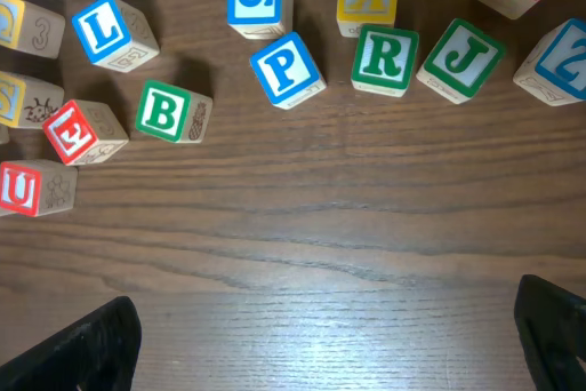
the cube at pixel column 574, row 58 distance along gripper axis	11.4 centimeters.
the cube at pixel column 574, row 58 lateral side vs the fingertips	Right.
Cam view up-or-down from the gripper's centerline for the cube at pixel column 574, row 58	Up.
